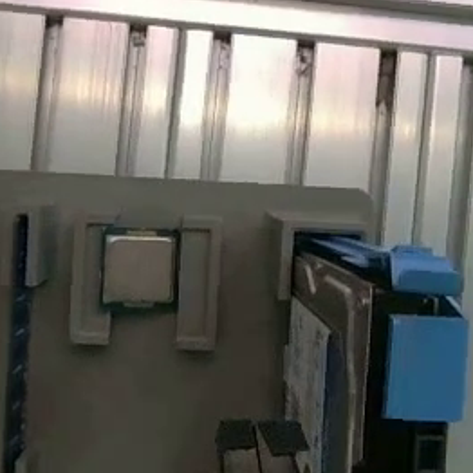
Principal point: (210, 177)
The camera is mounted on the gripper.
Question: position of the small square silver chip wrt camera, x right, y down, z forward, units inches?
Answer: (-1.3, 1.6, 12.6)

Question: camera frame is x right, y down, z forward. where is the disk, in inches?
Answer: (1.4, 2.1, 8.4)

